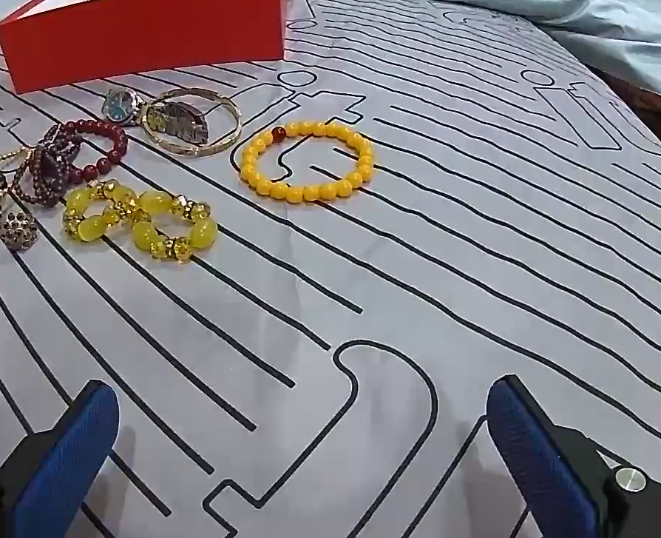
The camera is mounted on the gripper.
In this photo, of pixel 188,405 and pixel 178,109, the one closer to the camera is pixel 188,405.
In this photo, of pixel 26,7 and pixel 636,46, the one closer to the camera is pixel 26,7.
In this photo, of pixel 289,510 and pixel 521,191, the one closer to the camera is pixel 289,510.
The depth of pixel 476,290 is 17 centimetres.
A string stretched from pixel 636,46 to pixel 521,191 would measure 42 centimetres.
